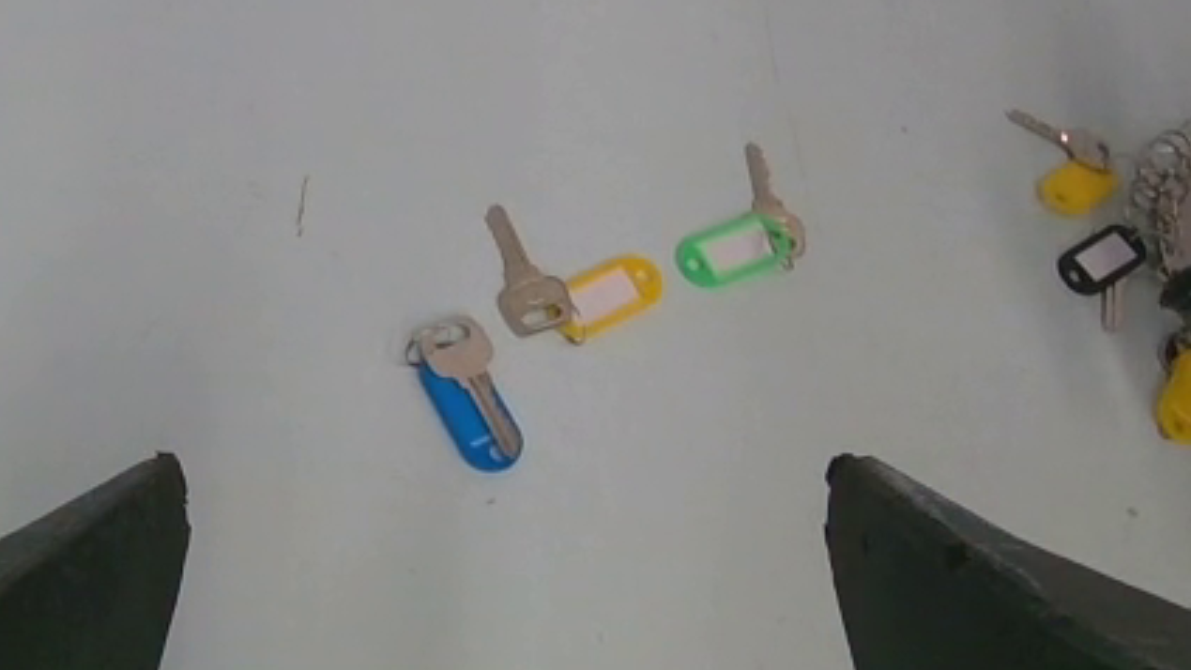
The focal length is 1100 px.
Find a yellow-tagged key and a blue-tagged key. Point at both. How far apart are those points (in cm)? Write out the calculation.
Yellow-tagged key: at (620, 291), depth ≈ 40.6 cm
Blue-tagged key: at (451, 350), depth ≈ 37.7 cm
Difference across the image ≈ 6.4 cm
Depth difference = 40.6 − 37.7 = 2.9 cm
Straight-line distance = √(difference across the image² + depth difference²) = √(6.4² + 2.9²) = 7.0 cm
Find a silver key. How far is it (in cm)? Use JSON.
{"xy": [1088, 150], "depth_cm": 50.0}
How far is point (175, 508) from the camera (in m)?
0.147
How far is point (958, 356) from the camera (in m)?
0.434
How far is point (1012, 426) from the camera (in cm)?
42.7
